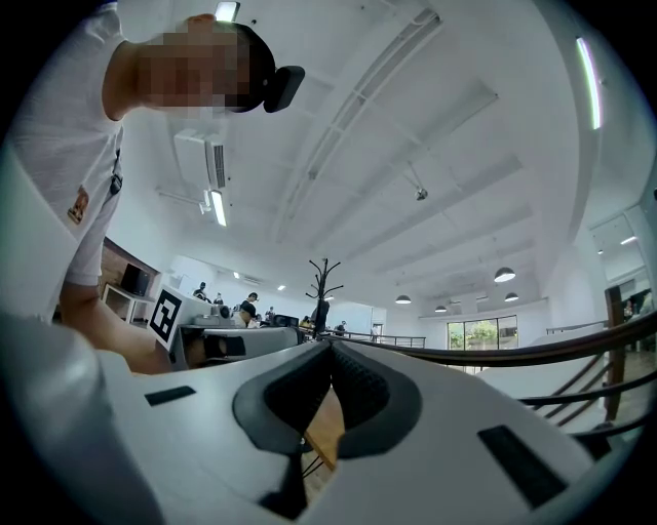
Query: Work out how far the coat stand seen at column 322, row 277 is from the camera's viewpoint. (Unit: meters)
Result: approximately 1.761 meters
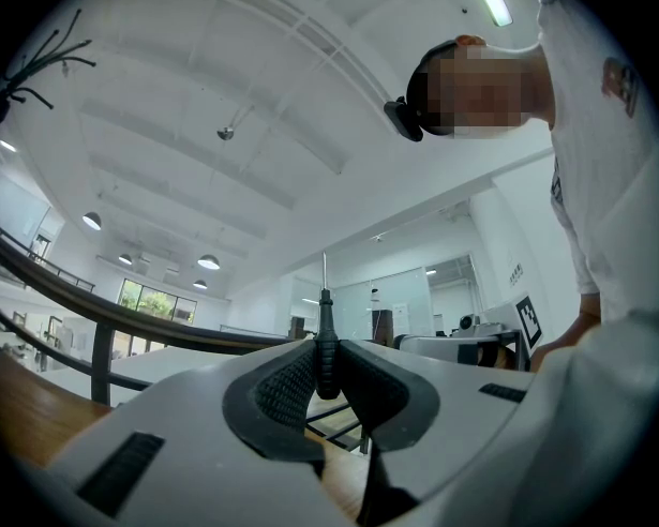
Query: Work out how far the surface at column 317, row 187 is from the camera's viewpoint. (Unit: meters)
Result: approximately 3.459 meters
